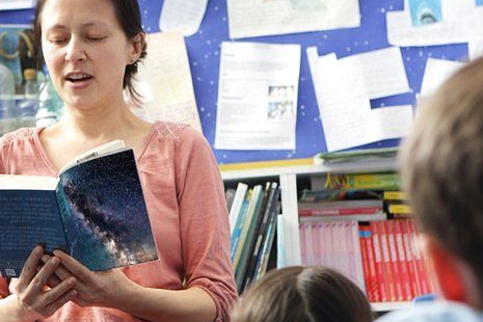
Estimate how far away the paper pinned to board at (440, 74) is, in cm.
266.0
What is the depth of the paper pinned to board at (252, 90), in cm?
271.9
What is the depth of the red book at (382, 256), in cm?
255.7
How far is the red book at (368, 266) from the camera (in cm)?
256.2
